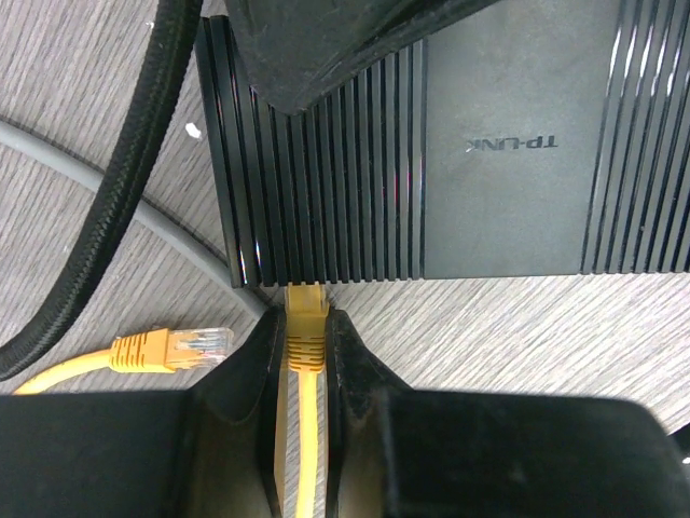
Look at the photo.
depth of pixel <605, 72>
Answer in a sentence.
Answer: I'd say 105 mm.
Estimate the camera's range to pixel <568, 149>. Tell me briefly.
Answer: About 111 mm.
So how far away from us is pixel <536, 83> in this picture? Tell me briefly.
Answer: 106 mm or so.
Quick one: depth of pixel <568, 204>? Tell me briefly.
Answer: 117 mm or so.
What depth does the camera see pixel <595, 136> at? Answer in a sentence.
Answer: The camera is 110 mm from pixel <595, 136>.
